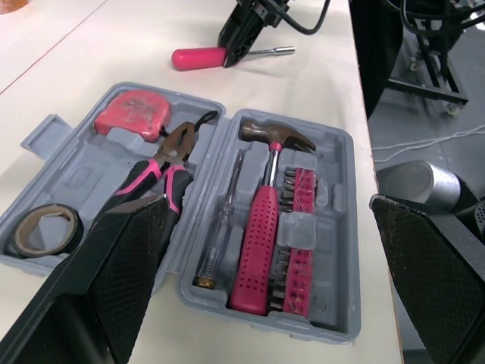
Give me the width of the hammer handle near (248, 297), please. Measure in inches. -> Probably around 0.9 in.
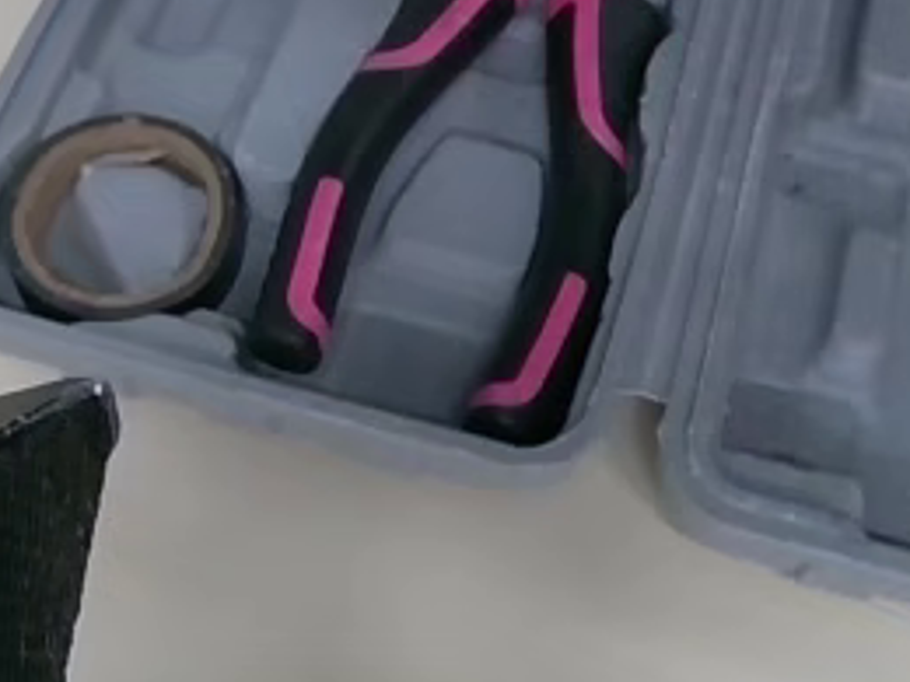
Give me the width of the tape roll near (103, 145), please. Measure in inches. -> Probably around 1.6 in.
